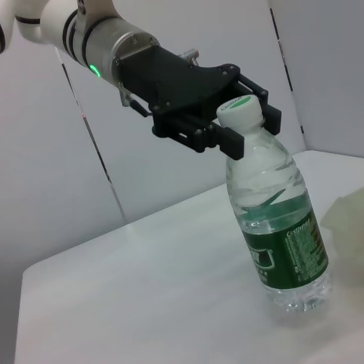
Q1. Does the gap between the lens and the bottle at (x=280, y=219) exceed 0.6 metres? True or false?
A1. False

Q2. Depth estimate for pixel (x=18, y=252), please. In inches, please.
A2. 33.3 inches

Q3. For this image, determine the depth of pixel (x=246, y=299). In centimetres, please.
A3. 48.5 centimetres

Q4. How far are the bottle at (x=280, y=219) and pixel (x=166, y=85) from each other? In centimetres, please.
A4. 13.9 centimetres

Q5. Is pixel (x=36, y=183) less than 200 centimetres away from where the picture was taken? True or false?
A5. True

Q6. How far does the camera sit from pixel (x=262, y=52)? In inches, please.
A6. 34.8 inches

